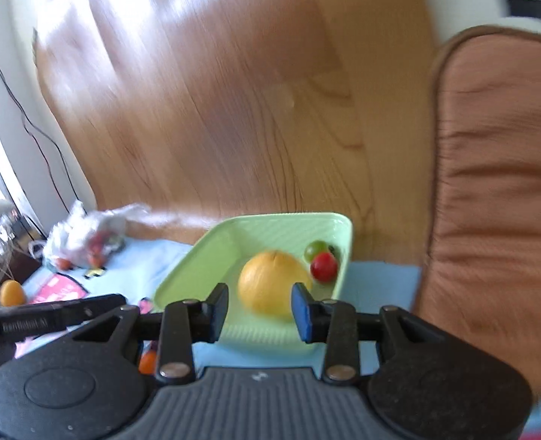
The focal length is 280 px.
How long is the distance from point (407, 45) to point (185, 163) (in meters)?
0.33

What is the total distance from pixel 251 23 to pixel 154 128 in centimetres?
23.1

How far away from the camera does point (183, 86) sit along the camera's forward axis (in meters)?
0.30

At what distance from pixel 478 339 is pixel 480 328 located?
0.036ft

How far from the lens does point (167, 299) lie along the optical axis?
260 millimetres

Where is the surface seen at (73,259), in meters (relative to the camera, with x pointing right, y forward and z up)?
(-0.392, 0.456, -0.079)

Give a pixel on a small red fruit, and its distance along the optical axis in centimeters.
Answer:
[324,267], 26.8 centimeters

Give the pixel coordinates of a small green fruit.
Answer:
[315, 248]

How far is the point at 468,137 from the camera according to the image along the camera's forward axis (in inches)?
7.46

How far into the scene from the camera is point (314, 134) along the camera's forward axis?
0.28 metres

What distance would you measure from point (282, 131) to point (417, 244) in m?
0.20

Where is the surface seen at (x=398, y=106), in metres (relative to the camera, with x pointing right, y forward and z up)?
(0.116, 0.221, 0.102)

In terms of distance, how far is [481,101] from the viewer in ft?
0.54

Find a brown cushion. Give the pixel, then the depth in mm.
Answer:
(498, 207), 200 mm

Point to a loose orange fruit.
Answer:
(11,292)

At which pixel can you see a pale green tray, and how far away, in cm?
(204, 253), 31.1 cm

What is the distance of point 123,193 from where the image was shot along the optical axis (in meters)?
0.56

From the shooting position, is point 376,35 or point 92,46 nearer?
point 376,35

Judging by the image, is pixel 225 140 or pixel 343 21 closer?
pixel 343 21

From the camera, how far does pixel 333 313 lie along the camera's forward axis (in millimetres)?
88

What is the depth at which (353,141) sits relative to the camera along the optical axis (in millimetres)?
267
